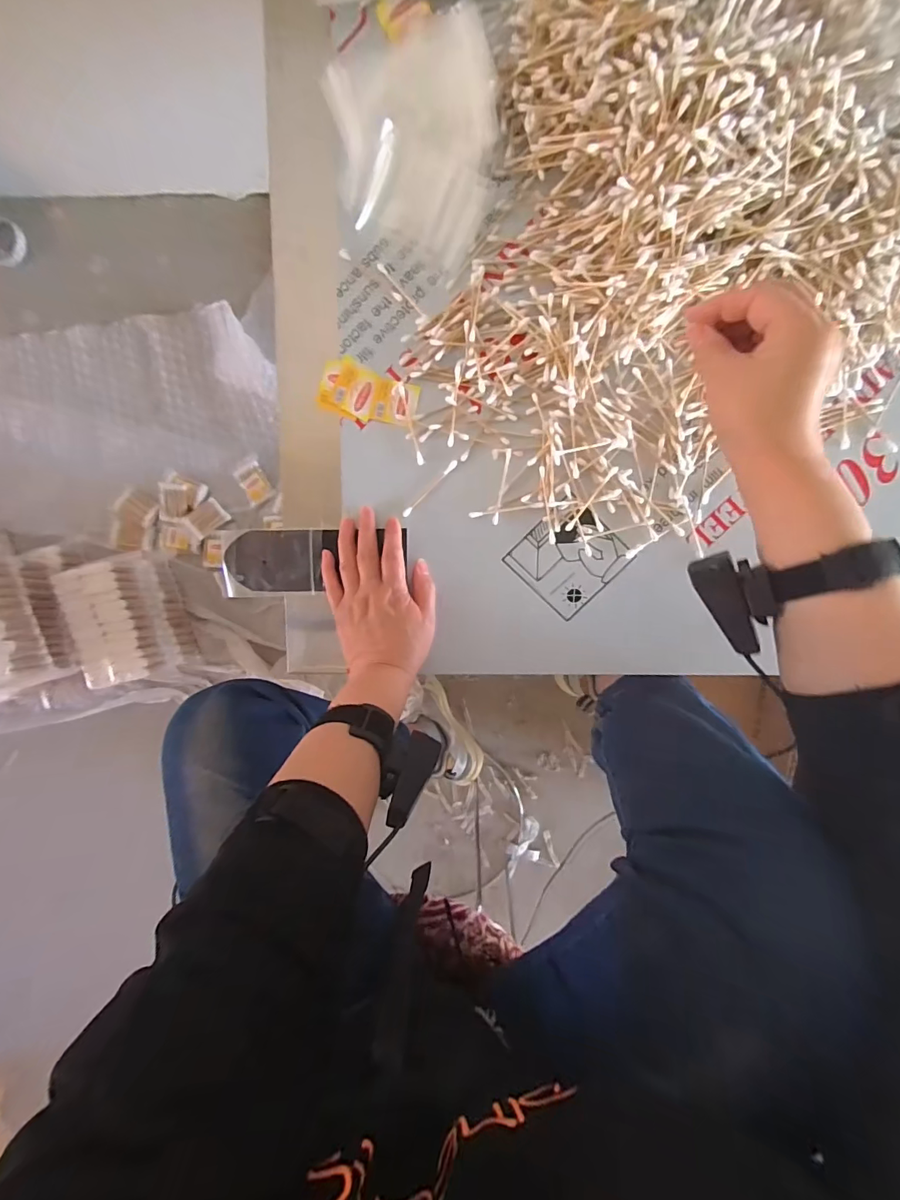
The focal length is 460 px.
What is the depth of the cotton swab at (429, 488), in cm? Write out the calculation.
Edges: (457, 461), (402, 517)
True size ≈ 7.6 cm
Size in the image = √((457 - 402)² + (517 - 461)²) = 78 px
Distance = focal length × true size / size in the image = 460 × 7.6 / 78 = 44.8 cm
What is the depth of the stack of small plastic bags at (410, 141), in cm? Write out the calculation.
Edges: (410, 30), (453, 280)
True size ≈ 22.4 cm
Size in the image = √((453 - 410)² + (280 - 30)²) = 254 px
Distance = focal length × true size / size in the image = 460 × 22.4 / 254 = 40.6 cm
